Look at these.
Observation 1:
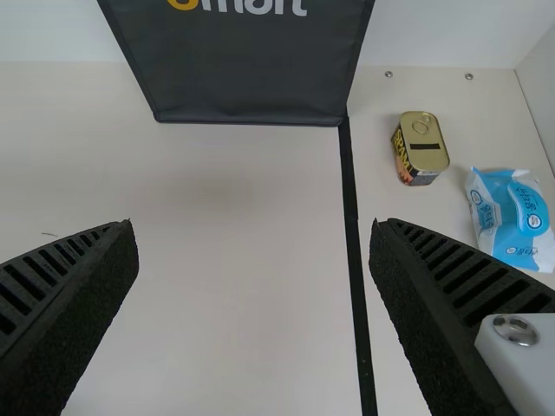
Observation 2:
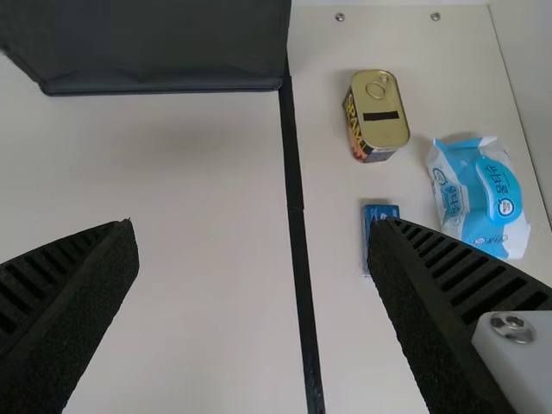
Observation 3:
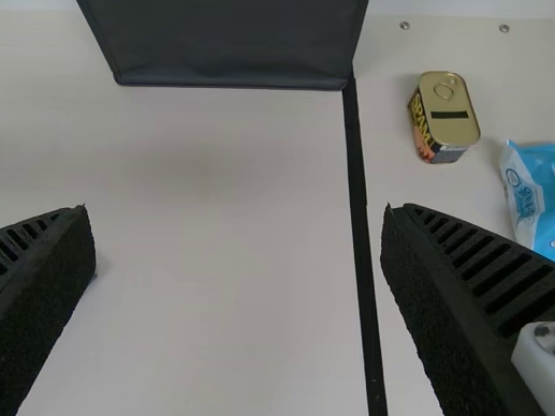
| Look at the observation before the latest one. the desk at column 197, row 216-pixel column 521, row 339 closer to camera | pixel column 521, row 339 |
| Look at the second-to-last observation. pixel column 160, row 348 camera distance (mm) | 346 |
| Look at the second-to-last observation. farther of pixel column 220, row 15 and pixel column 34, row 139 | pixel column 34, row 139 |
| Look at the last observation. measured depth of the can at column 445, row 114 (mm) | 470 |
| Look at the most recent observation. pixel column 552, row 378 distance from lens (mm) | 58 |
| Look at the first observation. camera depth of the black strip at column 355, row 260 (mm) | 449 |
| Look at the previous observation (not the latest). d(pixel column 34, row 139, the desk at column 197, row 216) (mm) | 218 |
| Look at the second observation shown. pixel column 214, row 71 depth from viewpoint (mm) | 399 |
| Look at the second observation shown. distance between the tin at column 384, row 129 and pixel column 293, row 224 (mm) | 147 |
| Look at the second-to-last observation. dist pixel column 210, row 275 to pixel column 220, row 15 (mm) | 263 |
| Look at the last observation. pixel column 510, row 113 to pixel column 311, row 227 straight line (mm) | 303 |
